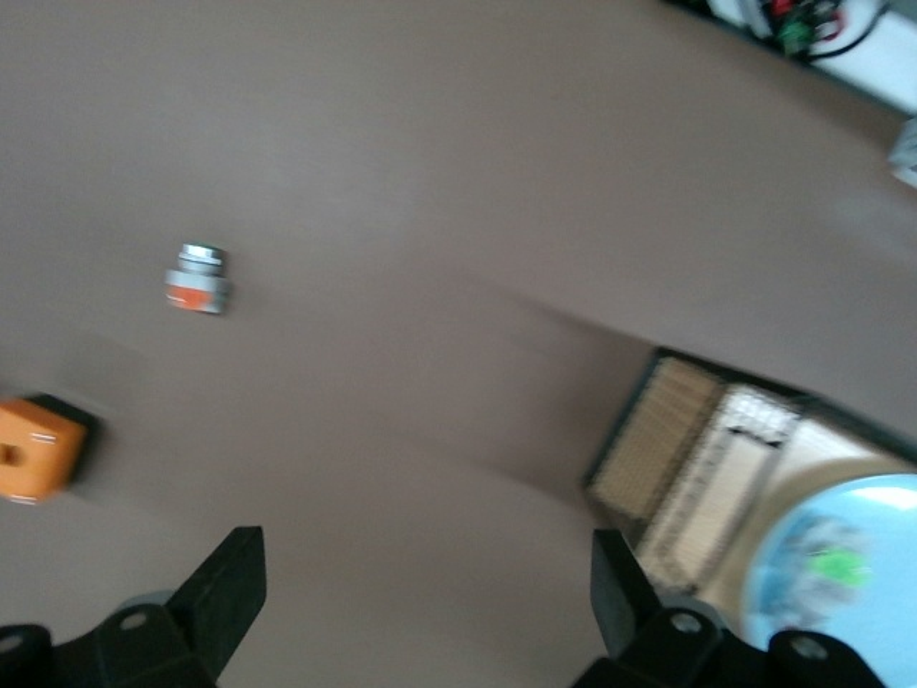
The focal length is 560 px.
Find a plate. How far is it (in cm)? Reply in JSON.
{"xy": [846, 572], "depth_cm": 38.1}
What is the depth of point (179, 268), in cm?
54.9
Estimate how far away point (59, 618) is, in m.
0.60
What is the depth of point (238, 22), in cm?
52.1
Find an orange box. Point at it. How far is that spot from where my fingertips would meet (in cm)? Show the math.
Where the fingertips would meet: pixel (428, 560), depth: about 16.4 cm
Orange box: pixel (36, 447), depth: about 51.2 cm
Forward = object depth - fingertip depth = 51.2 - 16.4 = 34.8 cm
Right of the fingertips: about -38.7 cm
Down from the fingertips: about 2.9 cm
Total distance = sqrt(forward^2 + right^2 + down^2) = sqrt(34.8^2 + (-38.7)^2 + 2.9^2) = 52.1 cm
